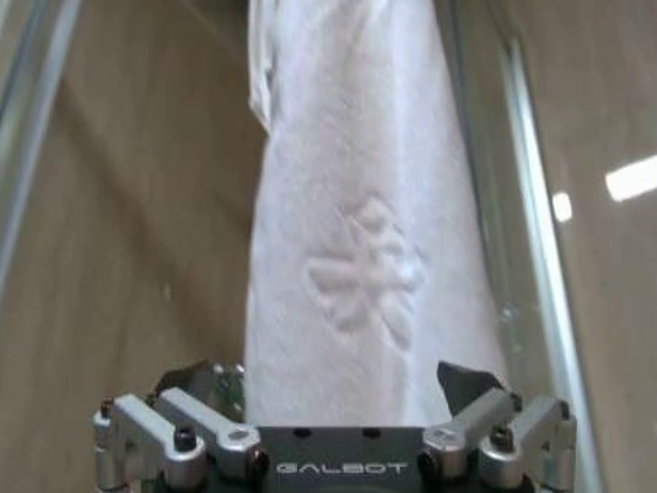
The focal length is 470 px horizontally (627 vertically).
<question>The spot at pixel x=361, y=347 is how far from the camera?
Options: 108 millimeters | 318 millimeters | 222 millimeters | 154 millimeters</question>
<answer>318 millimeters</answer>
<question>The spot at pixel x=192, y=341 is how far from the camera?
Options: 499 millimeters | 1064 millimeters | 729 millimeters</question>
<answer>1064 millimeters</answer>
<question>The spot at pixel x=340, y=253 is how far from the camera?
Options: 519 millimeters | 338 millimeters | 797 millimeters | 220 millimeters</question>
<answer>338 millimeters</answer>
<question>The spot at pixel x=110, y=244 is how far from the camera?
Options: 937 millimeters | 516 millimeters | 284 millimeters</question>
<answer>937 millimeters</answer>
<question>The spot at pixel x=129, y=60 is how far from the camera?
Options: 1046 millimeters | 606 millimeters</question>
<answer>1046 millimeters</answer>
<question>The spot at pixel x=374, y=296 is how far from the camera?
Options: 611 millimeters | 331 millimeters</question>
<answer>331 millimeters</answer>
